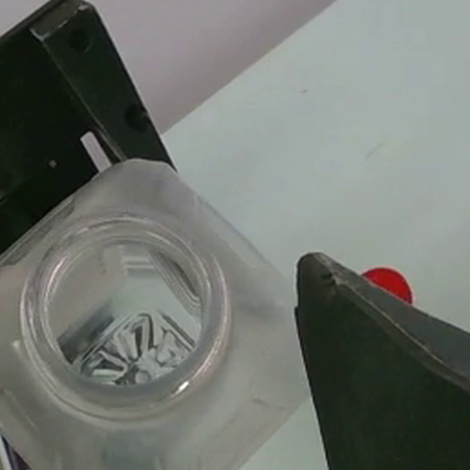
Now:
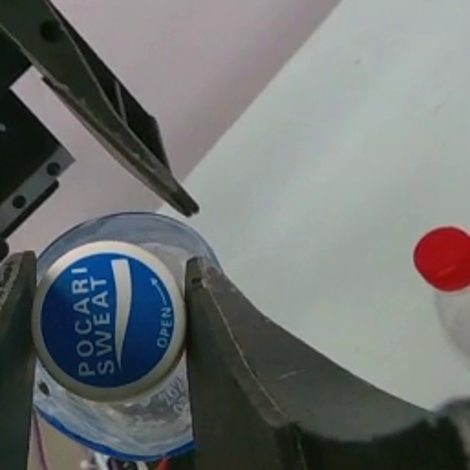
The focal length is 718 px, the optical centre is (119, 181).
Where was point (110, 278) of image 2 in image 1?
moved
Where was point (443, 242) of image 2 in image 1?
[382, 281]
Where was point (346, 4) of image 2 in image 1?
[303, 33]
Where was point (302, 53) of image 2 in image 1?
[254, 71]
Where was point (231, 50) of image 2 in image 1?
[187, 52]
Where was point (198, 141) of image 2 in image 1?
hidden
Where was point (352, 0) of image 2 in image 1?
[309, 31]
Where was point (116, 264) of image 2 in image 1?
moved
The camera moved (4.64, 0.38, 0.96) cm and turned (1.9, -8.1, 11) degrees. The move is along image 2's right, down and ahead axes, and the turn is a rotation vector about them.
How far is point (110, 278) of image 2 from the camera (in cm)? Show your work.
In image 1: it moved, so can't triangulate
Depth by eye ≈ 12.6 cm
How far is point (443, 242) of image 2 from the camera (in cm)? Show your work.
In image 1: (382, 281)
Lens distortion: small
Without the rotation = (382, 281) rotated by (-1.9, 8.1, -11) degrees = (523, 247)
Parallax in x = 523 - 443 = 80 px
Pixels from centre = 523 - 119 = 404 px
Depth = (focal length × move right - pixels from centre × move ahead) / parallax = (718 × 4.64 - 404 × 0.96) / 80 = (3331.52 - 387.84) / 80 = 2943.68 / 80 = 36.8 cm
